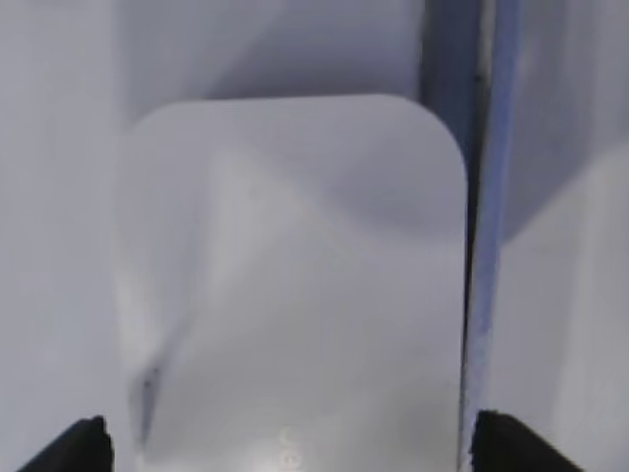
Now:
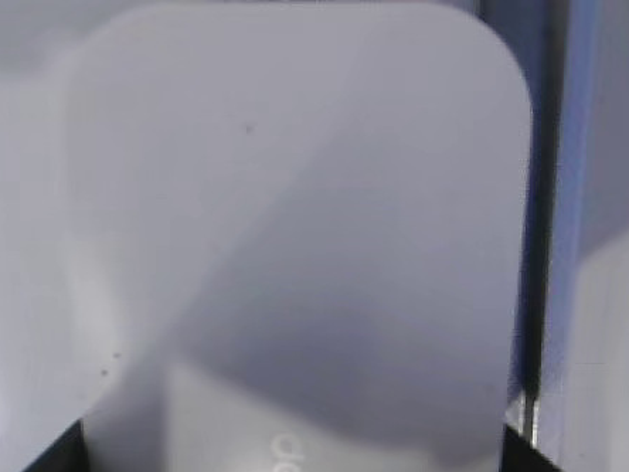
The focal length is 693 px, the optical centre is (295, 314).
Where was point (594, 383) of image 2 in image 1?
[516, 372]
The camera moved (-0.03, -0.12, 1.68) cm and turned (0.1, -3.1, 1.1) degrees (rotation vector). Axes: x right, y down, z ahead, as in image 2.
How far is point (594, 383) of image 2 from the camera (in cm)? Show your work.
Same point in image 1: (516, 372)
Lens distortion: small
Corrected for the turn = (516, 372) rotated by (-0.1, 3.1, -1.1) degrees = (559, 370)
Parallax in x = 559 - 594 = -35 px
Pixels from centre = 559 - 295 = 264 px
Depth = (focal length * move right - pixels from centre * move ahead) / parallax = (693 * (-0.03) - 264 * 1.68) / (-35) = (-20.79 - 443.52) / (-35) = -464.31 / (-35) = 13.3 cm
